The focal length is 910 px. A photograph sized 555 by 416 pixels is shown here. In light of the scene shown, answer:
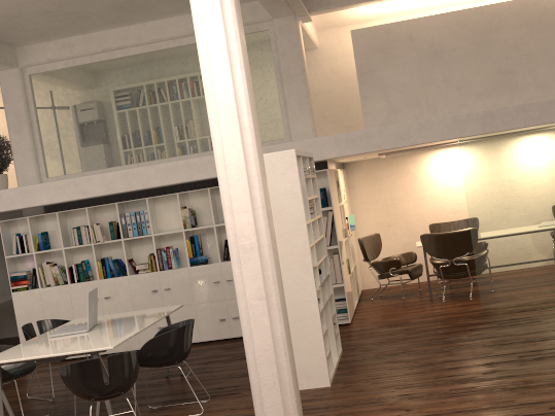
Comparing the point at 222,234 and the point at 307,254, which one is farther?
the point at 222,234

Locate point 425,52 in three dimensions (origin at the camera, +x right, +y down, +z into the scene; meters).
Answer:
(2.40, -2.52, 15.14)

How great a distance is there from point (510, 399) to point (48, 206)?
9438 mm

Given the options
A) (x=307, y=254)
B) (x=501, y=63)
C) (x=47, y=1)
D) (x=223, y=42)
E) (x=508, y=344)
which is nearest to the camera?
(x=223, y=42)

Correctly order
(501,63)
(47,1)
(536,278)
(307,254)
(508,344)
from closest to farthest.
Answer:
(307,254), (508,344), (47,1), (536,278), (501,63)

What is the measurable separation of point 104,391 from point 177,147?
24.3 feet

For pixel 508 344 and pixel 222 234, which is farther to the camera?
pixel 222 234

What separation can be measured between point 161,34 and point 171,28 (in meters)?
0.20

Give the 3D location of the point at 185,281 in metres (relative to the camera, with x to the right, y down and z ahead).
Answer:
(-1.49, 1.20, 14.77)

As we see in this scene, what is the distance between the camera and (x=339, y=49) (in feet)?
61.3

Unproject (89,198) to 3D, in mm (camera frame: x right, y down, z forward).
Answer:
(-3030, -155, 14642)

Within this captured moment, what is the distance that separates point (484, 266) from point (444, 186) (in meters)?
4.62

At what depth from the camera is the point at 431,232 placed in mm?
17822

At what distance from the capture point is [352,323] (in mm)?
14552

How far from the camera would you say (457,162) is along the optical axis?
1846 cm

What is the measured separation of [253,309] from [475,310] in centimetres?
641

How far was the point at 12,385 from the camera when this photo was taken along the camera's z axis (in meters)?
13.5

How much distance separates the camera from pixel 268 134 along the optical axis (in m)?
15.1

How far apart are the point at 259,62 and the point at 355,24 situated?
165 inches

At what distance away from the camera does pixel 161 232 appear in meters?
15.2

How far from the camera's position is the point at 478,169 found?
14060 mm

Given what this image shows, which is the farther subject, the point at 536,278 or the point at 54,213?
the point at 54,213

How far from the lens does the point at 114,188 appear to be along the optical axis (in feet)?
47.4
